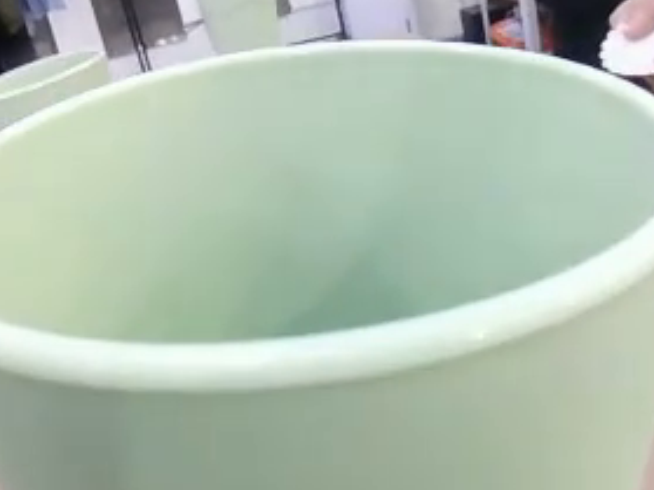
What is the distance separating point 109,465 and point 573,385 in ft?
0.115

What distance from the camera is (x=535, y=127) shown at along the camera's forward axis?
0.341ft

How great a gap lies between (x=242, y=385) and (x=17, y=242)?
5.9 cm

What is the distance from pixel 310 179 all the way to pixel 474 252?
0.025 m

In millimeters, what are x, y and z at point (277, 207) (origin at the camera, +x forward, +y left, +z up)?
(123, 7, 5)

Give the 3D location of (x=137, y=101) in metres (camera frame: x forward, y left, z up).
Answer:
(0.113, 0.026, 0.020)

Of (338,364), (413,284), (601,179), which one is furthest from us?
(413,284)

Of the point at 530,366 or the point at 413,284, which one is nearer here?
the point at 530,366

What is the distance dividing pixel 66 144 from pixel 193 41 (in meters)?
4.292

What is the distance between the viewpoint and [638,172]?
0.088m

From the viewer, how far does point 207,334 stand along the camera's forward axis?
125mm

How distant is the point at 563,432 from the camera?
0.208 feet

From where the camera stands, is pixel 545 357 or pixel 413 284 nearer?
pixel 545 357

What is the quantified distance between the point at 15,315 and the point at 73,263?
0.043ft

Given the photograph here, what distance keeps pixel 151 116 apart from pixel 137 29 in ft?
13.823

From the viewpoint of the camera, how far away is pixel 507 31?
332.6cm

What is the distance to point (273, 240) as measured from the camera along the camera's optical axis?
12.5cm

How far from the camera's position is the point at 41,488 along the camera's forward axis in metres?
0.066

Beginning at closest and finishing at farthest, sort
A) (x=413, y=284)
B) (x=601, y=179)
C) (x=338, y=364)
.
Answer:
(x=338, y=364)
(x=601, y=179)
(x=413, y=284)

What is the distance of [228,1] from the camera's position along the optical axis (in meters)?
0.843

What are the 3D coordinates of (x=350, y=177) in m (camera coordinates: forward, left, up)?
(0.121, -0.003, 0.010)

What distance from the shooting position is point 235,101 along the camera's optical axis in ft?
0.385

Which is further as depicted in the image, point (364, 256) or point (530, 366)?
point (364, 256)
